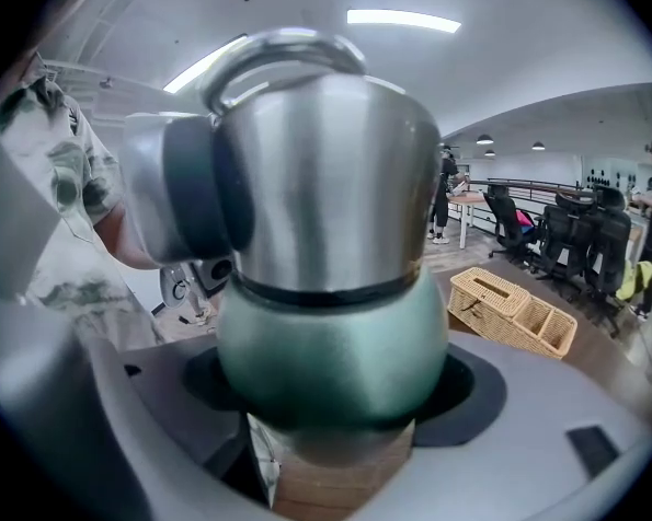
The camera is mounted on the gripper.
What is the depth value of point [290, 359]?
From the lens, point [290, 359] is about 6.4 cm away.
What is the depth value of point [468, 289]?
From the lens, point [468, 289] is about 32.2 cm away.
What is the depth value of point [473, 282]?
From the lens, point [473, 282] is about 33.5 cm away.
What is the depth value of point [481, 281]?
From the lens, point [481, 281] is about 33.6 cm away.
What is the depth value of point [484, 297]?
From the lens, point [484, 297] is about 28.2 cm away.
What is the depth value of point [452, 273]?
From the lens, point [452, 273] is about 55.9 cm away.
